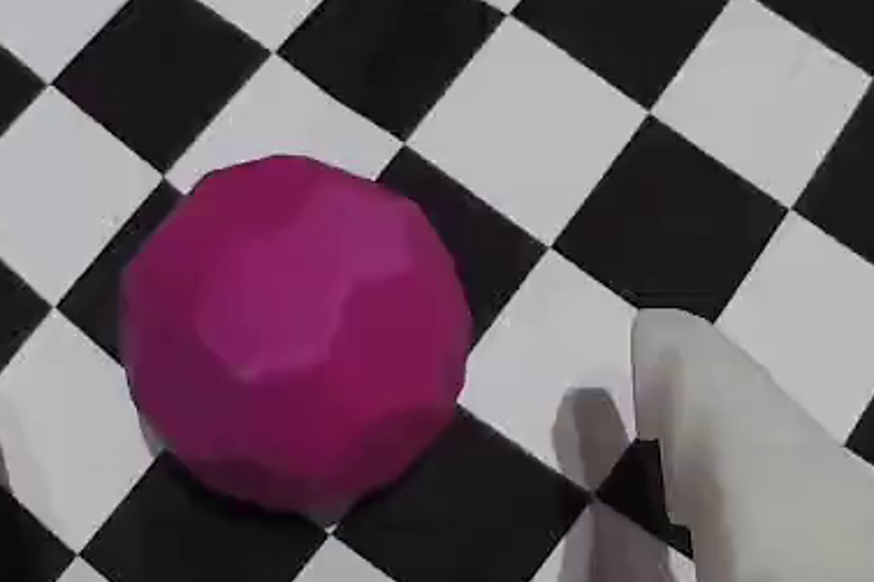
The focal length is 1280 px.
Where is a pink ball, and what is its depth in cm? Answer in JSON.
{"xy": [293, 304], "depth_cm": 10.5}
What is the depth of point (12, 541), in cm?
12.4
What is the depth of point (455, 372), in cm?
11.6
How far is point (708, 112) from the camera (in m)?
0.149
